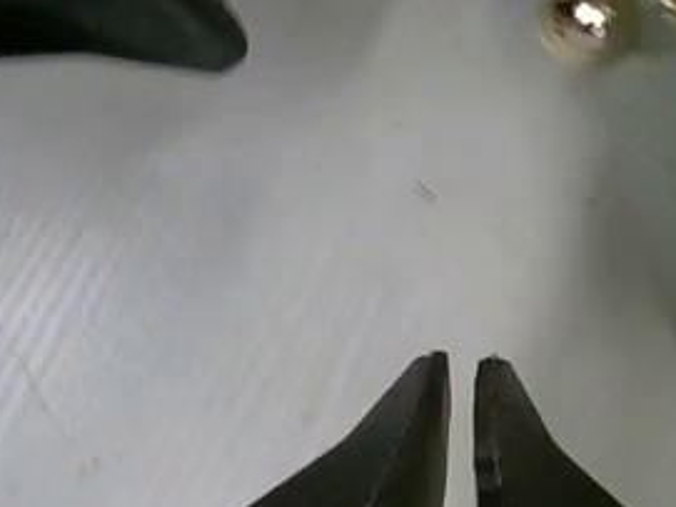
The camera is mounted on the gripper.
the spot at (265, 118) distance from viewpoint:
0.262 m
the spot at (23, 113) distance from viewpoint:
0.263 m
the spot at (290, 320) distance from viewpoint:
0.264 m
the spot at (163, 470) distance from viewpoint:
0.266 m
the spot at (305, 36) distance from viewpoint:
0.262 m
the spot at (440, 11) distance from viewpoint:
0.261 m
